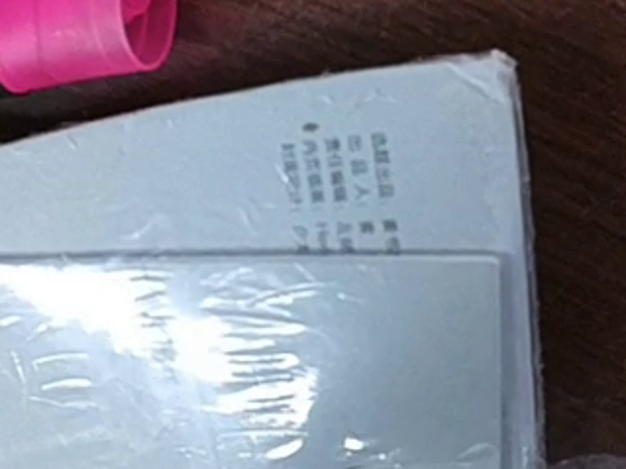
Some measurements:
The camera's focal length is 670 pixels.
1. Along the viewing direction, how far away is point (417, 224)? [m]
0.083 m
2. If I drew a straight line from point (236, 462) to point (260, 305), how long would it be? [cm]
2.8 cm
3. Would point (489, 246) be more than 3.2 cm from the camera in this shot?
yes
